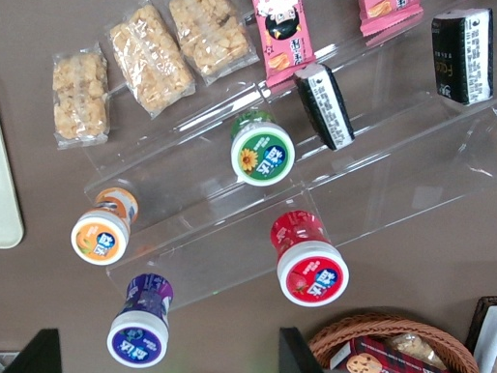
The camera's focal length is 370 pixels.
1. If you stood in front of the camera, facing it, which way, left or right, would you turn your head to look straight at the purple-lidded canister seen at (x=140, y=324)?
Right.
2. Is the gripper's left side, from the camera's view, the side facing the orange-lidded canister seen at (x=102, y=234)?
Yes.
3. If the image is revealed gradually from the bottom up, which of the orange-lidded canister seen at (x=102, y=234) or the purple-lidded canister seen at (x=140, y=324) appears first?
The purple-lidded canister.
